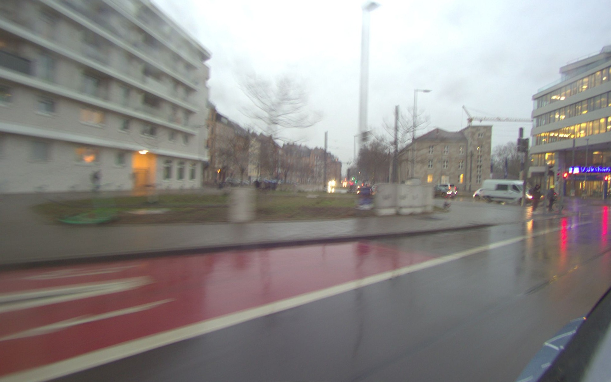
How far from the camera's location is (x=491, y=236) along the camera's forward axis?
9940 millimetres

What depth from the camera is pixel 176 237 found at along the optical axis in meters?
7.84

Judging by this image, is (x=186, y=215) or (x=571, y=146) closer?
(x=186, y=215)

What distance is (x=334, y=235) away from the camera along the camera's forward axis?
8892 millimetres

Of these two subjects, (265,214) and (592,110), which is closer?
(265,214)

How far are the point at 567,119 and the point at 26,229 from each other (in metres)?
73.4

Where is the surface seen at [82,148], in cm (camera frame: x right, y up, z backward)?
(-1784, 305, -2576)

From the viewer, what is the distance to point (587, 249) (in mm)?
7858

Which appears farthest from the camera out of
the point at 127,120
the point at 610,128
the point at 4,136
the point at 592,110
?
the point at 592,110

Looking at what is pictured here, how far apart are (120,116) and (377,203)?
2549 centimetres

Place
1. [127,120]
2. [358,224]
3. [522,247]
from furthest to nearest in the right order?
[127,120]
[358,224]
[522,247]

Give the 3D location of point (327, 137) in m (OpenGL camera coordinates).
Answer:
(4.04, 7.38, -48.98)

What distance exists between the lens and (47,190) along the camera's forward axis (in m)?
22.5

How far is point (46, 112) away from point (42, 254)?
24121 mm

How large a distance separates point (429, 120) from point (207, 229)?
1484 cm

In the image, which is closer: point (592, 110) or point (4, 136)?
point (4, 136)

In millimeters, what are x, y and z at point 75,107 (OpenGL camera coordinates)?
(-17126, 5855, -23961)

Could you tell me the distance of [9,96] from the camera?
19.7 m

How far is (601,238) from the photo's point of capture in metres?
9.58

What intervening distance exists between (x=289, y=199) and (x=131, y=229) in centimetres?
1570

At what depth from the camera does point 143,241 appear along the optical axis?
7.34 metres

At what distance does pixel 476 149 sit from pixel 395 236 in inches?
3075

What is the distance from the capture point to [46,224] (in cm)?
879
